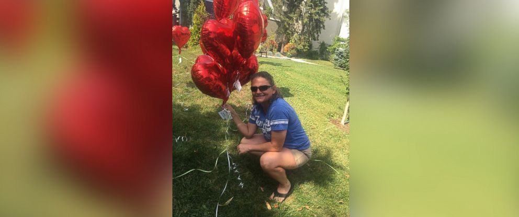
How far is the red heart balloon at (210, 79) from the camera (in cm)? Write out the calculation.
Edge pixels: (193, 65), (229, 95)
Actual span ~ 22.4 cm
Apparent span = sqrt((229 - 193)**2 + (95 - 65)**2) = 47 px
Focal length ~ 250 px
Distance from the camera = focal length * actual span / apparent span = 250 * 22.4 / 47 = 119.1 cm
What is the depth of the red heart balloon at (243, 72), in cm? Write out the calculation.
Edge pixels: (257, 59), (230, 91)
Actual span ~ 21.6 cm
Apparent span = sqrt((257 - 230)**2 + (91 - 59)**2) = 42 px
Distance from the camera = focal length * actual span / apparent span = 250 * 21.6 / 42 = 128.6 cm
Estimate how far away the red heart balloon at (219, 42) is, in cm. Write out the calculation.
Edge pixels: (217, 20), (217, 62)
Actual span ~ 18.8 cm
Apparent span = 62 - 20 = 42 px
Distance from the camera = focal length * actual span / apparent span = 250 * 18.8 / 42 = 111.9 cm
